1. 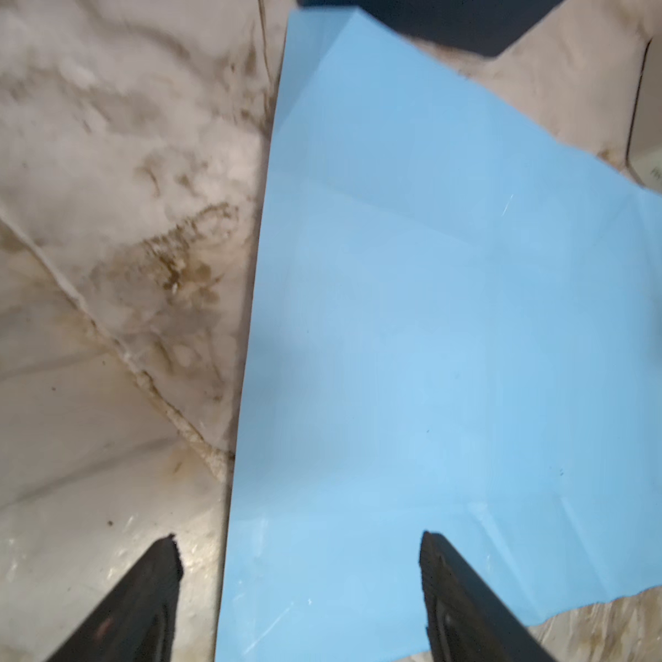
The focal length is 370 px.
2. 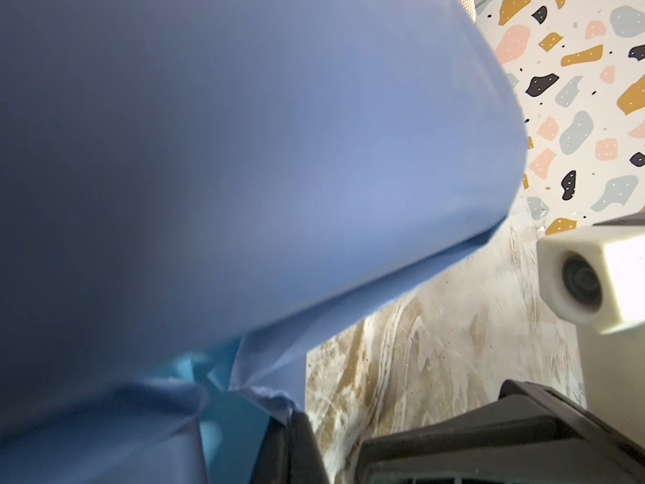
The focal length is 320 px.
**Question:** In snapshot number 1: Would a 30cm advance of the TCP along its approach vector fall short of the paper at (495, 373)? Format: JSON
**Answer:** {"value": false}

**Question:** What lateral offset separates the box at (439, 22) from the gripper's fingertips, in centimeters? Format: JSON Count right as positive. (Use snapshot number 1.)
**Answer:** {"right_cm": 7.1}

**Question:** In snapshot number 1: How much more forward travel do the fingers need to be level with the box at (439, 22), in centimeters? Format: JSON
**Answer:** {"value_cm": 16.8}

